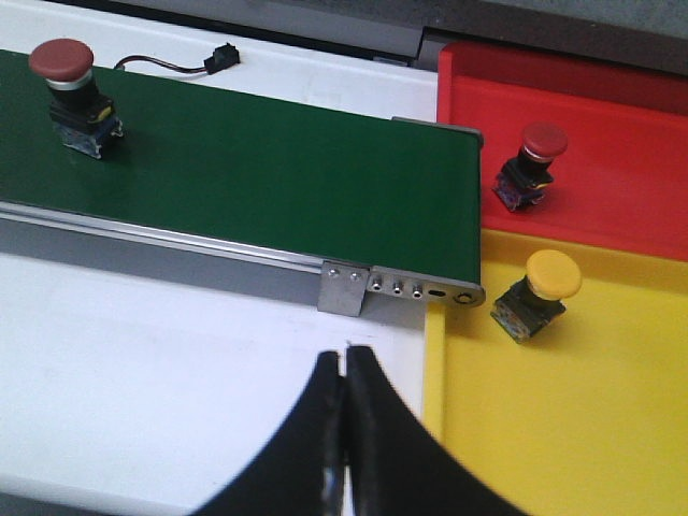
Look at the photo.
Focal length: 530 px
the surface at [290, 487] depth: 6.6 cm.
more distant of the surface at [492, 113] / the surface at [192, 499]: The surface at [492, 113].
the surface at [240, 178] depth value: 39.4 cm.
